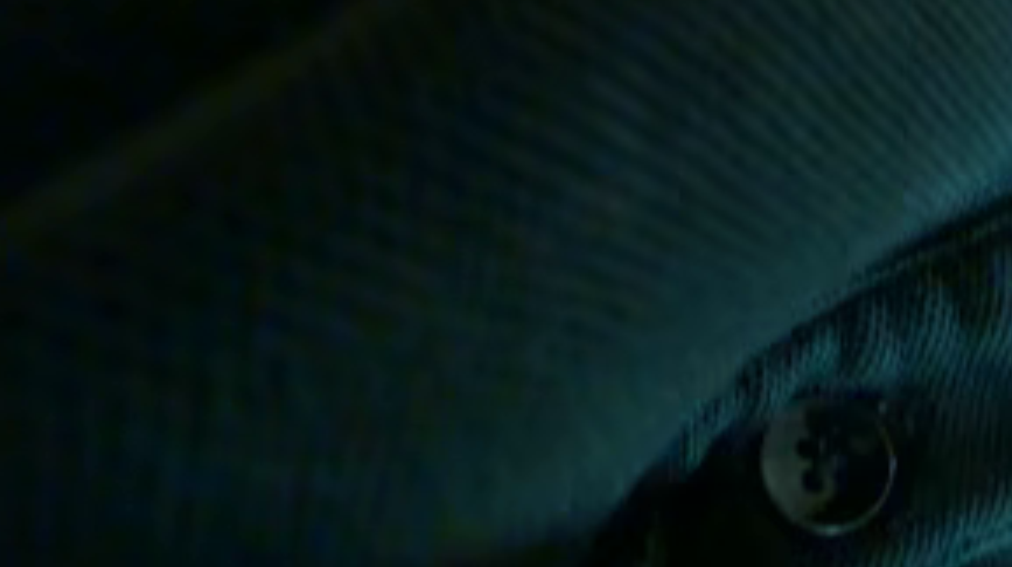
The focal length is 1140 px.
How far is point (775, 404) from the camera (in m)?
0.095
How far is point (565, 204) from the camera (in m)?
0.072
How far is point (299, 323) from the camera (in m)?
0.067
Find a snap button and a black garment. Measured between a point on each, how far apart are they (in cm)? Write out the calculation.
Snap button: at (831, 449), depth ≈ 9.9 cm
Black garment: at (264, 155), depth ≈ 6.7 cm
Gap across the image ≈ 4.6 cm
Depth gap = 9.9 − 6.7 = 3.2 cm
Total distance = √(gap across the image² + depth gap²) = √(4.6² + 3.2²) = 5.6 cm
